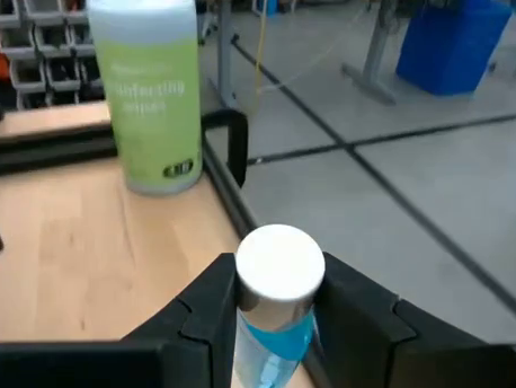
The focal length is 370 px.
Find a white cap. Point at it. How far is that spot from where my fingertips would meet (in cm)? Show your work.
Where the fingertips would meet: at (273, 266), depth ≈ 10.9 cm
White cap: at (279, 257), depth ≈ 9.6 cm
Ahead = object depth - fingertip depth = 9.6 - 10.9 = -1.3 cm
Right of the fingertips ≈ 0.0 cm
Down from the fingertips ≈ -0.5 cm
Total distance = √(ahead² + right² + down²) = √((-1.3)² + 0.0² + (-0.5)²) = 1.4 cm
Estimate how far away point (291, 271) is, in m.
0.09
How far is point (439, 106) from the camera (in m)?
2.60
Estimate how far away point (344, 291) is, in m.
0.08
